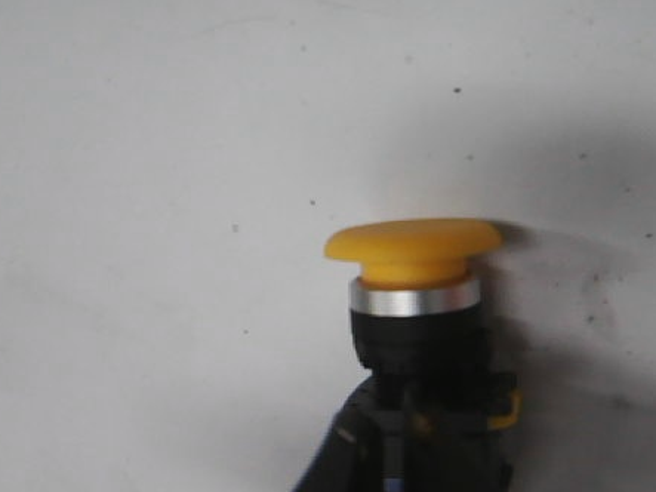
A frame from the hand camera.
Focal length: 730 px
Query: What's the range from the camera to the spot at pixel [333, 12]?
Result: 17.3cm
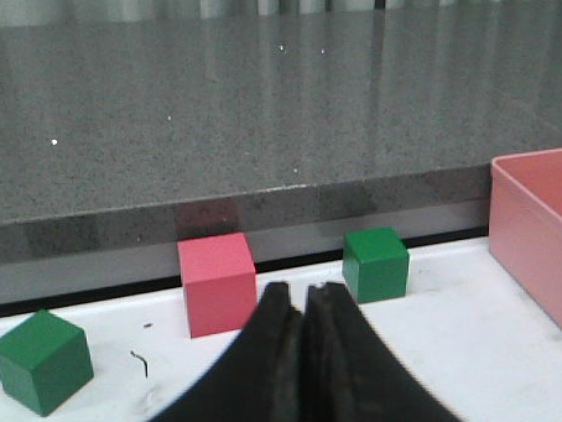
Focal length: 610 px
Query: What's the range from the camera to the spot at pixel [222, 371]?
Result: 8.6cm
